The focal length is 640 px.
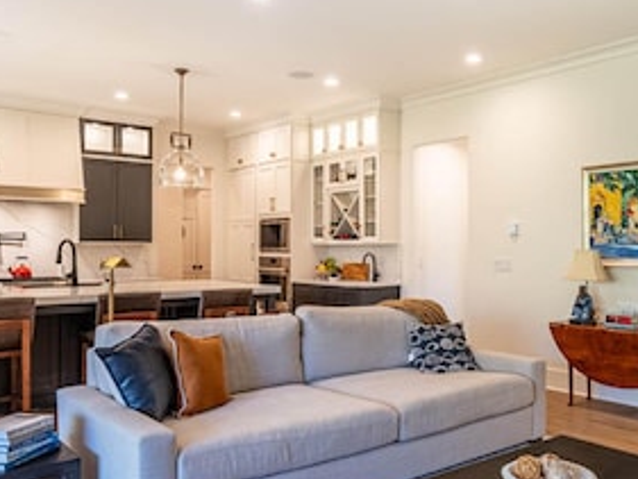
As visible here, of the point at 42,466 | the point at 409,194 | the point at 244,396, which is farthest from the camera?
the point at 409,194

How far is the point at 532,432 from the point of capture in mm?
3725

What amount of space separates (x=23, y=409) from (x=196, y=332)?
1.85 m

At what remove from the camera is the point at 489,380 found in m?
3.56

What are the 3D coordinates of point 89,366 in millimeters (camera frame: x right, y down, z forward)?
(-1113, 634, 3298)

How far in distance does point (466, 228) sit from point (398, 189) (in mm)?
837

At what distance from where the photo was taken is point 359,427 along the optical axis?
294 centimetres

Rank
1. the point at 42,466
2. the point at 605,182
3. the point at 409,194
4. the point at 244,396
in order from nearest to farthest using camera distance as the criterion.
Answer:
the point at 42,466, the point at 244,396, the point at 605,182, the point at 409,194

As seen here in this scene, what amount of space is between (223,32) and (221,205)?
4.43m

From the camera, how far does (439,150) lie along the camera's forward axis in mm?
7111

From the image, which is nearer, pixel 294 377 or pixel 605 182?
pixel 294 377

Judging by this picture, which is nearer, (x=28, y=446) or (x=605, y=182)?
(x=28, y=446)

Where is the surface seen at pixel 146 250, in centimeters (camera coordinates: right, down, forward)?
(-209, 15, 822)

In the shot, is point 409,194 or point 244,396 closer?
point 244,396

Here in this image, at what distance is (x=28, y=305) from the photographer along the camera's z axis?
4.30m

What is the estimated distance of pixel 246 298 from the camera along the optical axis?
206 inches

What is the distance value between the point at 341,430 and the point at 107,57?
4200mm

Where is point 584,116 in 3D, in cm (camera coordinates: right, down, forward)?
(218, -100, 503)

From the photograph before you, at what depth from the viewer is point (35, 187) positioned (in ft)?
24.2

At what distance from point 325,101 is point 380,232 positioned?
1.59 metres

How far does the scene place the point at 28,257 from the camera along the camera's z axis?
763 cm

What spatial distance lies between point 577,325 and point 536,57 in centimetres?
225

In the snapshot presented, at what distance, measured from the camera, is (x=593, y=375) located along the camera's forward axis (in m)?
4.54
